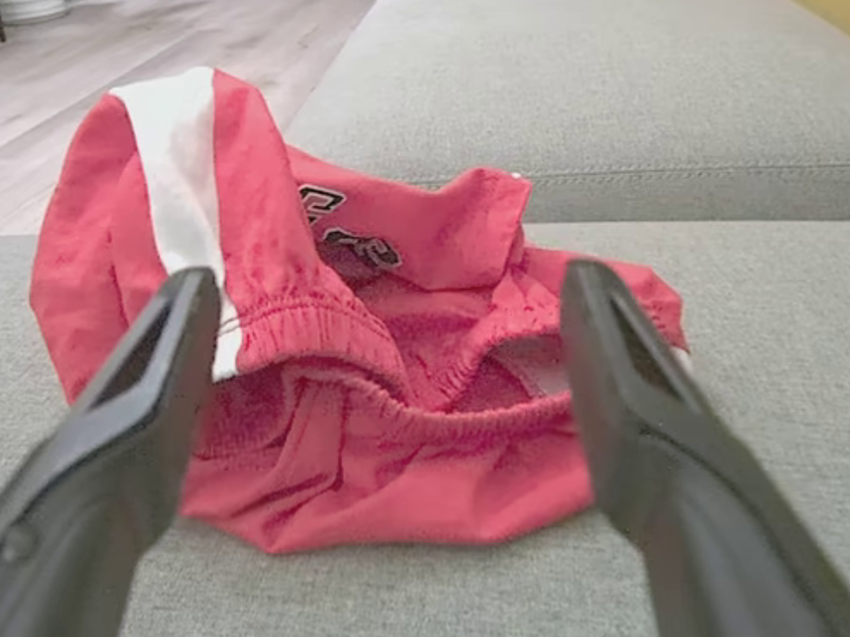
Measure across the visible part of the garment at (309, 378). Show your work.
Physical size ≈ 12.2 cm
Edge pixels: (252, 542), (379, 180)
Size in pixels = √((379 − 252)² + (542 − 180)²) = 384 px
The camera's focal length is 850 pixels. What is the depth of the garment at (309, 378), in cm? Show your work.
Distance from the camera = focal length × physical size ÷ size in pixels = 850 × 12.2 ÷ 384 = 27.0 cm
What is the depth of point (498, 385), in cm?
28.0
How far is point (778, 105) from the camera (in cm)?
63.9
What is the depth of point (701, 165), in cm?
60.1
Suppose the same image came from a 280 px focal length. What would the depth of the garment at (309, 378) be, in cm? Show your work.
Distance from the camera = focal length × physical size ÷ size in pixels = 280 × 12.2 ÷ 384 = 8.9 cm
